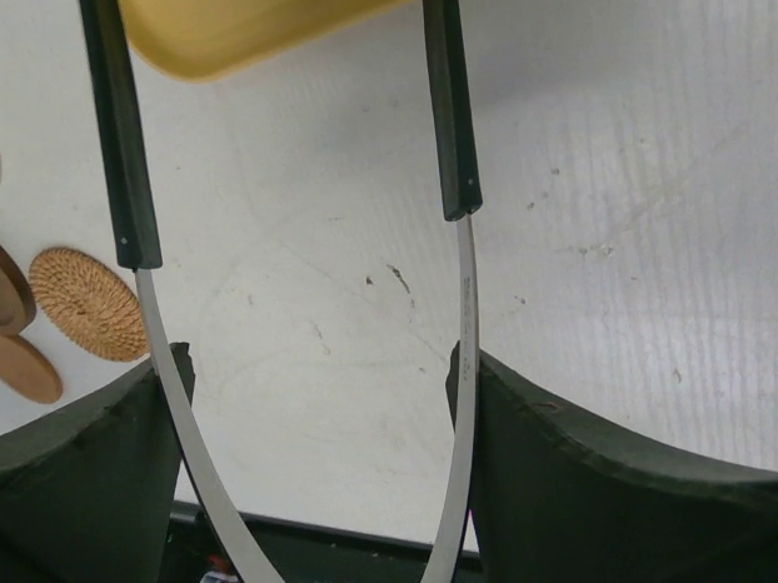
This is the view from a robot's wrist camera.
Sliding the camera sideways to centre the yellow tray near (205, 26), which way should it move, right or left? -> Left.
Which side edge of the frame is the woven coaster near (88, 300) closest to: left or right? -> Left.
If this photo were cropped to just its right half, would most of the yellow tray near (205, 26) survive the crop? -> No.
